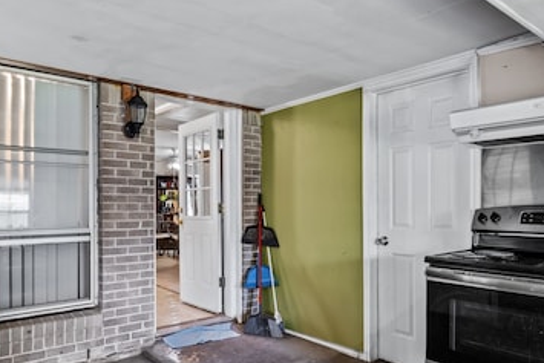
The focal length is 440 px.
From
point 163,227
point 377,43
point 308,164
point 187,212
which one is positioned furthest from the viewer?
point 163,227

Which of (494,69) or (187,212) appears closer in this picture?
(494,69)

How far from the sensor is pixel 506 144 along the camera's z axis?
274cm

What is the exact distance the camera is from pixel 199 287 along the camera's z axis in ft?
15.8

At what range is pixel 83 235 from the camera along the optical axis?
11.2 feet

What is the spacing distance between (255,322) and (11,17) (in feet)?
10.1

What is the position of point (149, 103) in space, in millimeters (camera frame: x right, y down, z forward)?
(-1074, -669, 3830)

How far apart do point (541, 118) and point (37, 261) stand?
3.40 meters

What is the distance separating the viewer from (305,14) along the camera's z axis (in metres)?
2.43

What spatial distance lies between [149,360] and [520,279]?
276cm

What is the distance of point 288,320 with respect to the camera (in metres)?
4.21

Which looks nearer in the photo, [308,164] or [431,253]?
[431,253]

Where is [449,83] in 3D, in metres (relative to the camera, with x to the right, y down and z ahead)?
(1.24, -0.68, 3.18)

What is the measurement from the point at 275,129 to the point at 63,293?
2.48 meters

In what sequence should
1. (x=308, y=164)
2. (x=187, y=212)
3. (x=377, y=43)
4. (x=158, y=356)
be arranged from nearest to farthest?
(x=377, y=43) → (x=158, y=356) → (x=308, y=164) → (x=187, y=212)

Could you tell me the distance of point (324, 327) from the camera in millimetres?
3873

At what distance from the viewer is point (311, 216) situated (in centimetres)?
407

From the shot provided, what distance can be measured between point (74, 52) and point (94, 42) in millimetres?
279

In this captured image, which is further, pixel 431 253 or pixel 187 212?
pixel 187 212

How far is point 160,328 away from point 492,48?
356 centimetres

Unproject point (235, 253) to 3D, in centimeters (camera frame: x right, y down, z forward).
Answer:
(-38, 74, 440)

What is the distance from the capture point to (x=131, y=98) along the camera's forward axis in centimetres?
362

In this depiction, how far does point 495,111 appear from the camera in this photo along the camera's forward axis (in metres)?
2.38
